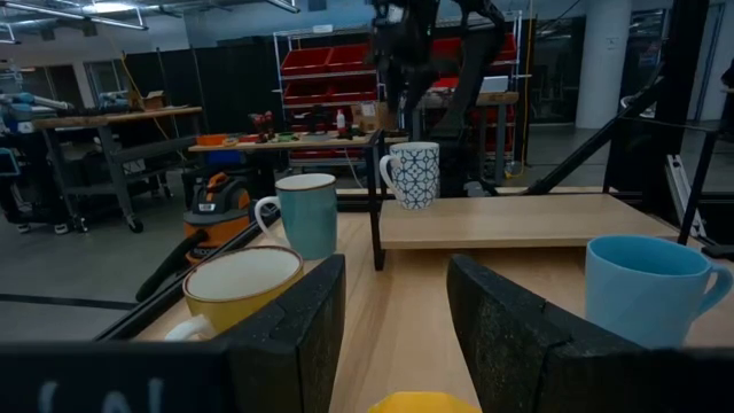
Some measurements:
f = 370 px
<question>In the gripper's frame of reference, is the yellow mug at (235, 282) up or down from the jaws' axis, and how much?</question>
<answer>9.6 cm down</answer>
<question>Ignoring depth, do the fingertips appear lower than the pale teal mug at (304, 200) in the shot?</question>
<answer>yes</answer>
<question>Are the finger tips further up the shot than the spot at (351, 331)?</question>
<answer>yes</answer>
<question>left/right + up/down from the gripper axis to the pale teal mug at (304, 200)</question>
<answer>10.7 cm left and 11.7 cm down</answer>
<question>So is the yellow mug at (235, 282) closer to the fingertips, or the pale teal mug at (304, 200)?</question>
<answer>the yellow mug</answer>
